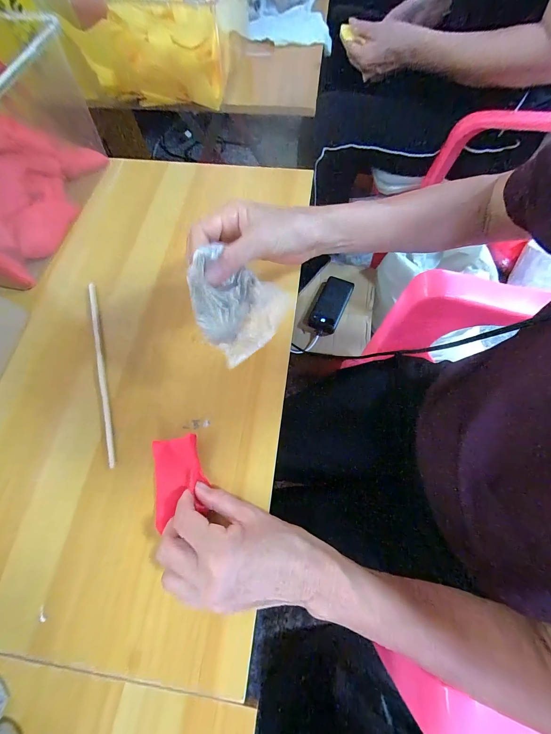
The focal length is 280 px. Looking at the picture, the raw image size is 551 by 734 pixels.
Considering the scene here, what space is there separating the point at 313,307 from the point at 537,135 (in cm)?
54.5

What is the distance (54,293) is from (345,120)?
67.0 cm

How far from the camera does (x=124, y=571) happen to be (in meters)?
0.261

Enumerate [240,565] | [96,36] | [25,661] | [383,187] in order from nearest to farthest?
[240,565] < [25,661] < [96,36] < [383,187]

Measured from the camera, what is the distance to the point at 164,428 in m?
0.298

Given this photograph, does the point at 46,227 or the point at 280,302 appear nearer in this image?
the point at 280,302

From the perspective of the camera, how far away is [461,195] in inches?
11.75

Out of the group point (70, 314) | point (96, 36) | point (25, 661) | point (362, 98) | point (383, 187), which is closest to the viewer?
point (25, 661)

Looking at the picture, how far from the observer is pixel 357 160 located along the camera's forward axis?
64.8cm

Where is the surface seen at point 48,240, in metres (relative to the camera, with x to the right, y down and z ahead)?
(-0.307, -0.171, 0.385)

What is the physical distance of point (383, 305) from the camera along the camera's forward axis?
0.782 meters

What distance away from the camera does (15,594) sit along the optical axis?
25.8cm

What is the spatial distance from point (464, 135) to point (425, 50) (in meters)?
0.164

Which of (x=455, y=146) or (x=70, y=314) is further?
(x=455, y=146)

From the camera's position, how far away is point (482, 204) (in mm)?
296

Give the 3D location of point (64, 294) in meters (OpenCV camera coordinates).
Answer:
(-0.281, -0.096, 0.380)

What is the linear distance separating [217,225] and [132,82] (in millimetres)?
532

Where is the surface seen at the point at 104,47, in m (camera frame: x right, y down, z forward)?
(-0.292, -0.547, 0.487)

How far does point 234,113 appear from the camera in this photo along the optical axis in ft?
1.881

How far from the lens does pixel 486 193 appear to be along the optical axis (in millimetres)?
294

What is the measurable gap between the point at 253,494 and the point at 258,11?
1.030 meters

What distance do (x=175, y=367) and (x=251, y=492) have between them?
0.510 ft

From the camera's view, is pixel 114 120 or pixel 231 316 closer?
pixel 231 316
